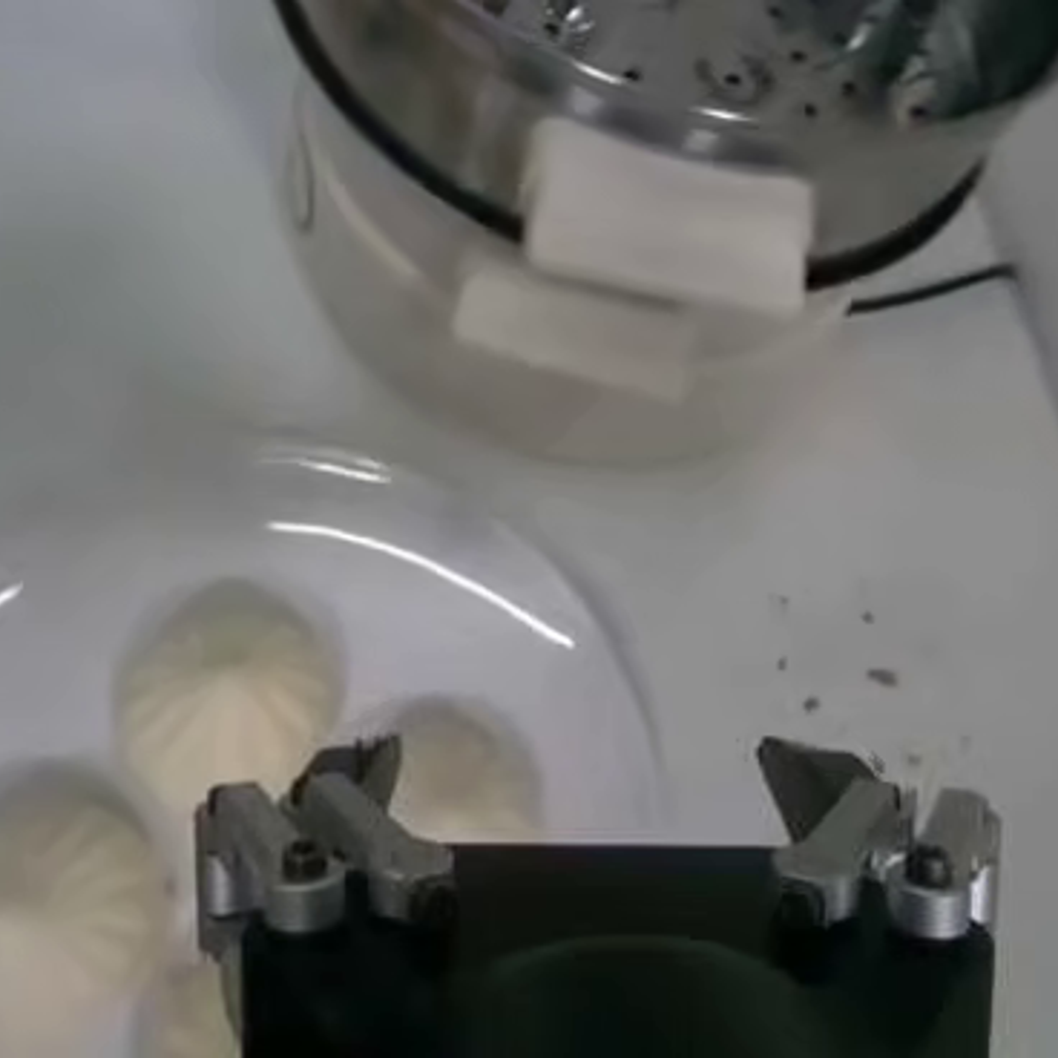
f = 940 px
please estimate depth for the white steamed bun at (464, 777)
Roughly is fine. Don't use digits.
thirty-seven centimetres
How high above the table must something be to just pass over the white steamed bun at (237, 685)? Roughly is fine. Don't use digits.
five centimetres
